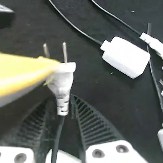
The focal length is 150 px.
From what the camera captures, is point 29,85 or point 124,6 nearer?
point 29,85

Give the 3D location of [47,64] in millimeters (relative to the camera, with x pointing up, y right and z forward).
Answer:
(10, -20, 87)

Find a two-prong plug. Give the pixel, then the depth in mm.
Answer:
(63,72), 105 mm

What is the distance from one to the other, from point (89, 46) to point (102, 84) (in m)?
0.049

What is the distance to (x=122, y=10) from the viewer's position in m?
0.212

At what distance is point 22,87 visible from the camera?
70mm

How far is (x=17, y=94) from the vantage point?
0.071 meters

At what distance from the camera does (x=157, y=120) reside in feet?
0.627

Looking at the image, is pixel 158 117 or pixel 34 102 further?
pixel 158 117

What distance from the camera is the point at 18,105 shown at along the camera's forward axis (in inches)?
6.45

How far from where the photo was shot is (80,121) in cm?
10.0

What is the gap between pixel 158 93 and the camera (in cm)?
19.6

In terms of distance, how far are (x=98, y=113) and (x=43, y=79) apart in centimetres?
4.5

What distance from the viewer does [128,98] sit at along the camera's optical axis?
18.9cm

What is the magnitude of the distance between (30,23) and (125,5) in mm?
130

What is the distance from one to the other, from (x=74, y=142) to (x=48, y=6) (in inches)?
6.49

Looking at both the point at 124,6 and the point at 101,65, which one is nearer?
the point at 101,65

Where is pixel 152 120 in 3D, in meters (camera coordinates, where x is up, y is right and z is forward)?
(-0.046, 0.084, 0.190)
